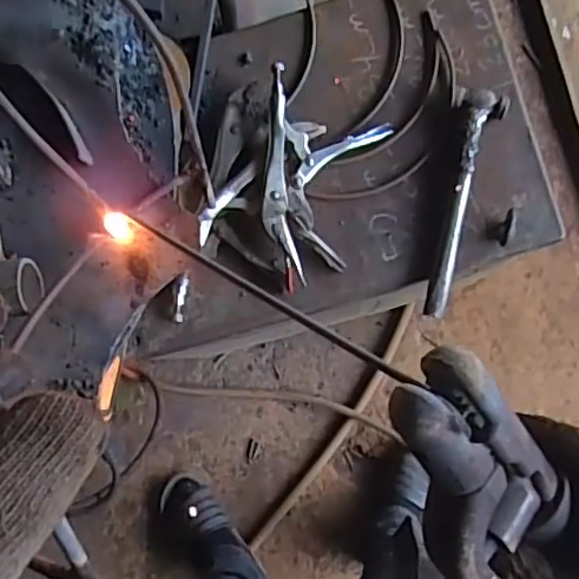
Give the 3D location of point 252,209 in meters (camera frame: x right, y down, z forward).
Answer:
(-0.038, -0.083, 0.709)

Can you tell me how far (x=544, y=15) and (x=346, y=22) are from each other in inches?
27.65

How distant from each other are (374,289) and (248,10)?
63.7 centimetres

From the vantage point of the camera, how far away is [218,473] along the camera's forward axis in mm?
1212

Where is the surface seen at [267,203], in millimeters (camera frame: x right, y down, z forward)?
(-23, -88, 704)

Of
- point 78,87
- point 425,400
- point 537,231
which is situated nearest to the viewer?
point 425,400

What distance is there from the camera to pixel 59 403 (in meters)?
0.175

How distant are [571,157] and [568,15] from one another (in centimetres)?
30.3

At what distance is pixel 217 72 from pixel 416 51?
0.722ft

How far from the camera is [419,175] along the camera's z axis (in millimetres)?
735

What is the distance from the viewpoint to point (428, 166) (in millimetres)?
726

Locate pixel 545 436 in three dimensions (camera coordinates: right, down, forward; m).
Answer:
(0.120, 0.069, 0.316)

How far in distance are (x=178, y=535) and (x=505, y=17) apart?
45.20 inches

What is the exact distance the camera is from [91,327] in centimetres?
40.0

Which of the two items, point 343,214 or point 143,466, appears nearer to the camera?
point 343,214

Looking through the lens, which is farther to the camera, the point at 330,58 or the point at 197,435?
the point at 197,435

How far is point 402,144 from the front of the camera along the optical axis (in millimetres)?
741

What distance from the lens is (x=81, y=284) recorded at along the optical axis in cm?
40.5

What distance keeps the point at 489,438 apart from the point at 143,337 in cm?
52.8

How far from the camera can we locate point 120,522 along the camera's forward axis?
1.214m

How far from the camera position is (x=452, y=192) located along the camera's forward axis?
2.330 ft

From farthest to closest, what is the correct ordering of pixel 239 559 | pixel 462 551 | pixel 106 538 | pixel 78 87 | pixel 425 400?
pixel 106 538 → pixel 239 559 → pixel 78 87 → pixel 462 551 → pixel 425 400
